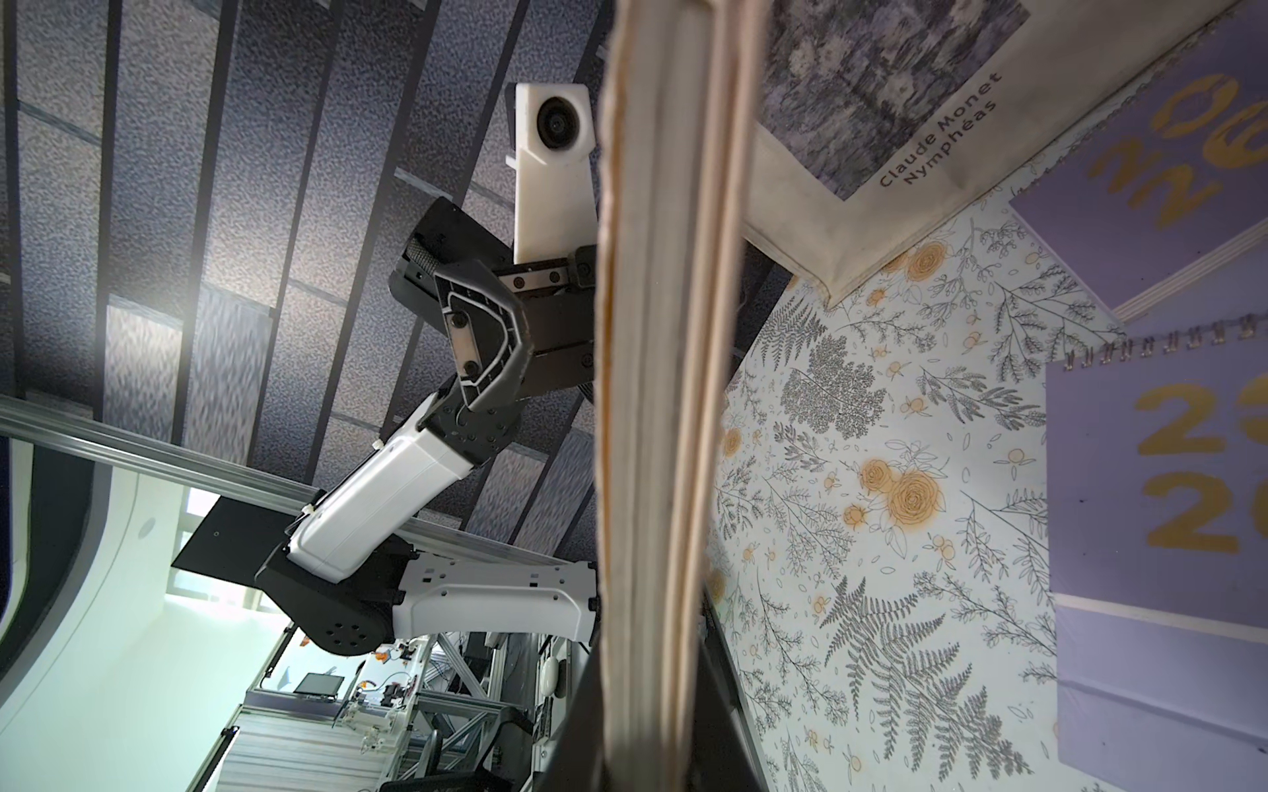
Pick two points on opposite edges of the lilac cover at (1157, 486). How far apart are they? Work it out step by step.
Physical span ≈ 13.0 cm
Edge pixels: (1157, 350), (1157, 609)
Apparent span = 609 - 350 = 259 px
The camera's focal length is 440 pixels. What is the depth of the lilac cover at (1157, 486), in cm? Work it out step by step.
Distance = focal length × physical span / apparent span = 440 × 13.0 / 259 = 22.1 cm
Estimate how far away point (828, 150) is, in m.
0.41
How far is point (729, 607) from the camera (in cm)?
50.6
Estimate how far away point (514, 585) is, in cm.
44.2
